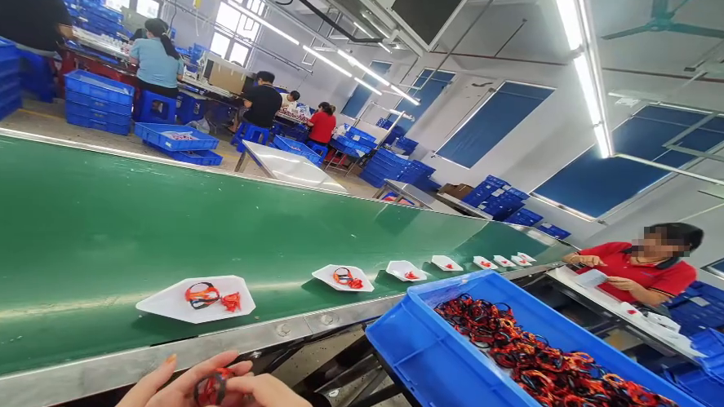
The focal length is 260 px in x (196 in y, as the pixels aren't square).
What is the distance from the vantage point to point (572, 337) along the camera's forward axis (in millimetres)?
554

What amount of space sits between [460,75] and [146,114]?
804.3cm

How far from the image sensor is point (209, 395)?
0.201 m

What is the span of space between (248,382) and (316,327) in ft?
0.561

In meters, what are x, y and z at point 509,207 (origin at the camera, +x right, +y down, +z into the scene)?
(3.844, 0.208, 7.717)

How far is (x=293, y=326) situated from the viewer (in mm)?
336

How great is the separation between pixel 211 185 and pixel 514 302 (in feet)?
2.717

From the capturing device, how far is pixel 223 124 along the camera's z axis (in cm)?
361.1

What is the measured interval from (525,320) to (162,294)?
713mm

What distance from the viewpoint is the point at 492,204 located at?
694.4 centimetres

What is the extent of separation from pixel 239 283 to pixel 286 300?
0.095 meters

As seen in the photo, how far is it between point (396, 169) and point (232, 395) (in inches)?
187.44

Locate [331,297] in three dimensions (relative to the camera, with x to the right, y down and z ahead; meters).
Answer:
(-0.061, 0.246, 0.476)

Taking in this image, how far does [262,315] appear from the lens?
0.333m

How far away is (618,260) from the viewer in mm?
1853

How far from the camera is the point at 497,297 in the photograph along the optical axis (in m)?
0.632

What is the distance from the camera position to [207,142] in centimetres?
255.6

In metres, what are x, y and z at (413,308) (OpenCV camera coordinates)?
(0.071, 0.198, 0.361)
